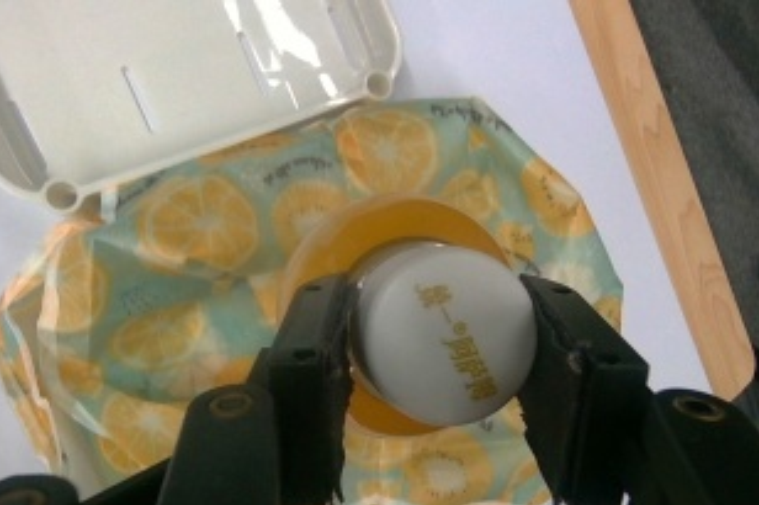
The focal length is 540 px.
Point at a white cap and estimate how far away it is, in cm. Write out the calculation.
Location: (442, 341)
Endpoints: (356, 322), (534, 350)
Size in pixels = √((534 − 356)² + (350 − 322)²) = 180 px
Actual size ≈ 3.1 cm
Depth = focal length × actual size ÷ size in pixels = 540 × 3.1 ÷ 180 = 9.3 cm
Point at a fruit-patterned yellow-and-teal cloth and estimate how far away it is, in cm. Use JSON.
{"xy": [131, 323], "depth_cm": 25.3}
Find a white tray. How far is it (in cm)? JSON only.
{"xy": [102, 89], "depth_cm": 26.9}
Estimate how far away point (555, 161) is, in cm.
35.6
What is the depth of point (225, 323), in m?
0.286
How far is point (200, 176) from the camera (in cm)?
22.3
